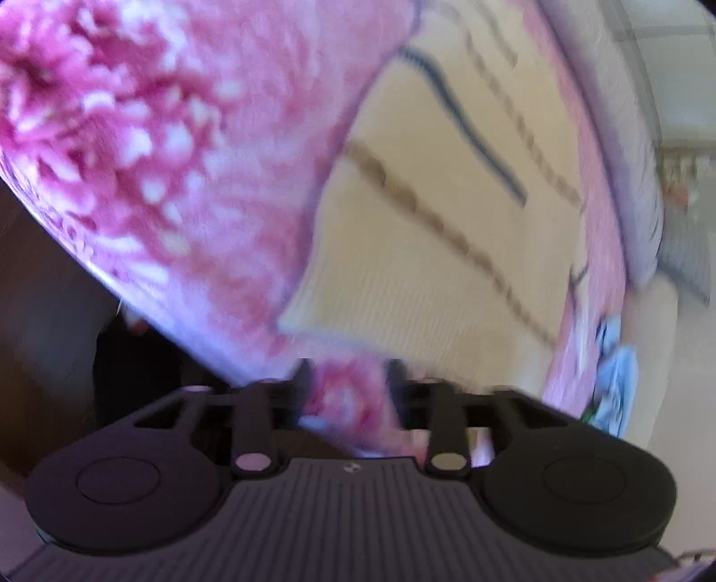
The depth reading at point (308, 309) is 19 cm.
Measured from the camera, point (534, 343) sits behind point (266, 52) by 23 cm.
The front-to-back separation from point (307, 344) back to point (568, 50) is 35 cm.
